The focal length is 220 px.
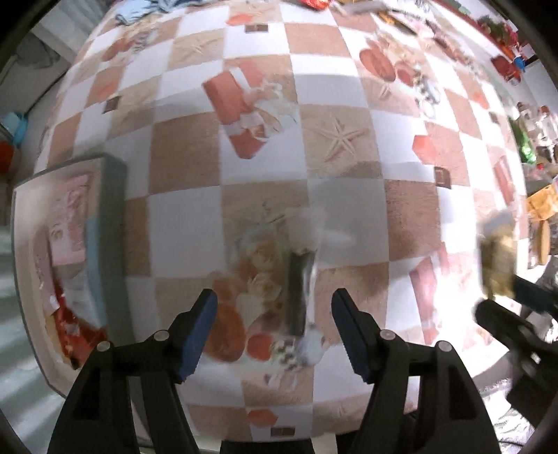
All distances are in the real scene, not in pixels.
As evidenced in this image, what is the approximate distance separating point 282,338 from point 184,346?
0.374 ft

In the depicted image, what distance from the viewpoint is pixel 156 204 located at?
0.15 meters

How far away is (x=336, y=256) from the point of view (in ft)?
0.53

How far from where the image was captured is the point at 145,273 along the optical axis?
15.6 cm

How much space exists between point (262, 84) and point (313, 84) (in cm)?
4.7

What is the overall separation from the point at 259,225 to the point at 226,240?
0.03 m

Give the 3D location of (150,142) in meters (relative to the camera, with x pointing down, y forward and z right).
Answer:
(-0.084, 0.153, -0.109)

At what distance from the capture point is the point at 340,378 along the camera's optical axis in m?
0.17

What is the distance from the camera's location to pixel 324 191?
0.524 feet

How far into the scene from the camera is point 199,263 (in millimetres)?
158

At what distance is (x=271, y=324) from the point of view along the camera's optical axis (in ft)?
0.53

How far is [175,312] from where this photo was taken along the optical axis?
0.16 metres

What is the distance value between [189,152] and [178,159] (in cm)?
1.1

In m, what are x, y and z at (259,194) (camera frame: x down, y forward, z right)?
(-0.033, 0.158, -0.011)

